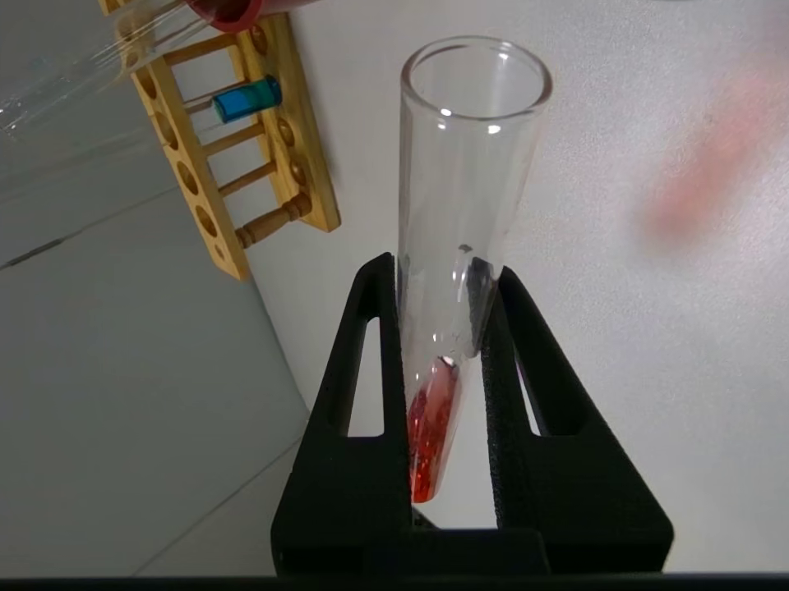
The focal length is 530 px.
The wooden rack at column 264, row 54 has a width of 9.3 cm.
